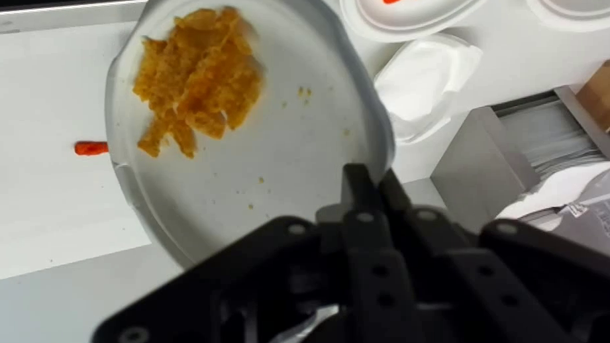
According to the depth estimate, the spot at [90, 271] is 56.6 cm from the camera.
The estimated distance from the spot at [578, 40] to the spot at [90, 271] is 60.6 cm.
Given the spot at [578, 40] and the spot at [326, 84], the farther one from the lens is the spot at [578, 40].
